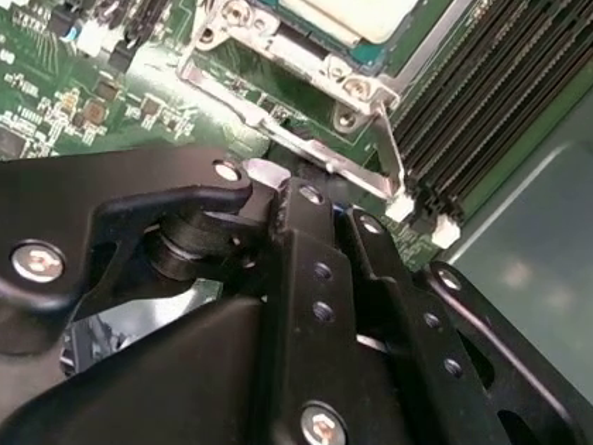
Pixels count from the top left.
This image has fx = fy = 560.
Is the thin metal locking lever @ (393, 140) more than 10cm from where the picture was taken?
Yes

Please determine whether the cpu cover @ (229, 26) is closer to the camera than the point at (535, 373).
No

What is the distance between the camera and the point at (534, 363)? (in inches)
About 4.2in

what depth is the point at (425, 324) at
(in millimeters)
About 95mm

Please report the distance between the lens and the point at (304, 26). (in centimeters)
About 17.3cm

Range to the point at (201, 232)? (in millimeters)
About 111mm

